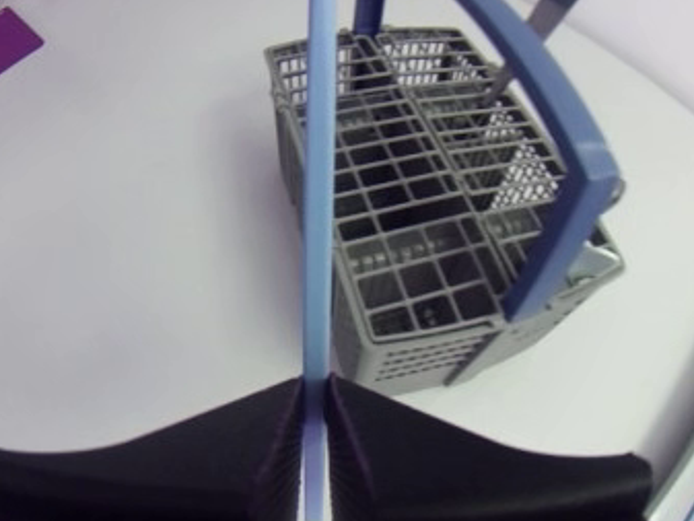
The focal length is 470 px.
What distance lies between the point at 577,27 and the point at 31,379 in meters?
0.77

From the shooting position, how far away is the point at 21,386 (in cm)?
27.9

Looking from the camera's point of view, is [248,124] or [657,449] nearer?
[657,449]

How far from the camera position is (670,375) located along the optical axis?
0.31 meters

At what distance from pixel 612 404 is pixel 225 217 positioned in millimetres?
334

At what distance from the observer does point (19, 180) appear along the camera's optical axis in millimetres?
375

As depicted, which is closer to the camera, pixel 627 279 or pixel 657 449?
pixel 657 449

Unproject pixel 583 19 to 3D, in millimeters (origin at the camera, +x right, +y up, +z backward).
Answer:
(346, 346, -549)

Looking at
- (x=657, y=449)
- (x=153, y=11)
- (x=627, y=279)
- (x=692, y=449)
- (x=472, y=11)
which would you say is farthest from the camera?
(x=153, y=11)

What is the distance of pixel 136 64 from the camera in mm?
463

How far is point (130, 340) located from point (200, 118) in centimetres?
22.5

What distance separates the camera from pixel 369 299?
20.8cm

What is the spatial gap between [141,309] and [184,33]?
361 mm

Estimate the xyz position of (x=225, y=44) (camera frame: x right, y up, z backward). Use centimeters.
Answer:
(-13.6, 24.8, -48.3)

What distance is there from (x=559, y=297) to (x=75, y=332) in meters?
0.32

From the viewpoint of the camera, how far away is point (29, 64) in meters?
0.47

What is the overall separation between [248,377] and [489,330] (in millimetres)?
170

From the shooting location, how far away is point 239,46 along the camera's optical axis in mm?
481

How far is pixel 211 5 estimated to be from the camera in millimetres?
533

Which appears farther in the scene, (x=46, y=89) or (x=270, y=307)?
(x=46, y=89)

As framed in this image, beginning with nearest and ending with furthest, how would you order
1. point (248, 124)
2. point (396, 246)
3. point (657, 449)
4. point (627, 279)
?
point (396, 246), point (657, 449), point (627, 279), point (248, 124)

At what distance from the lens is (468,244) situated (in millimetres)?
213

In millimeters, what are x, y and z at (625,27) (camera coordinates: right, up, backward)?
(391, 322, -509)
